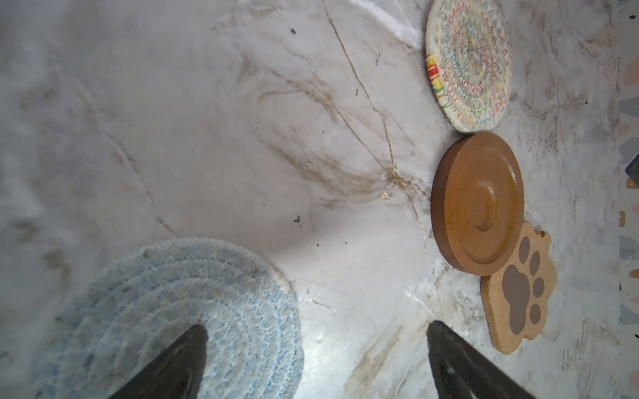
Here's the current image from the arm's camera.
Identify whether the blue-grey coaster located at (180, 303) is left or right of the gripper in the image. left
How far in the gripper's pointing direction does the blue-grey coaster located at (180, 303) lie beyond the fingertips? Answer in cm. 1.0 centimetres
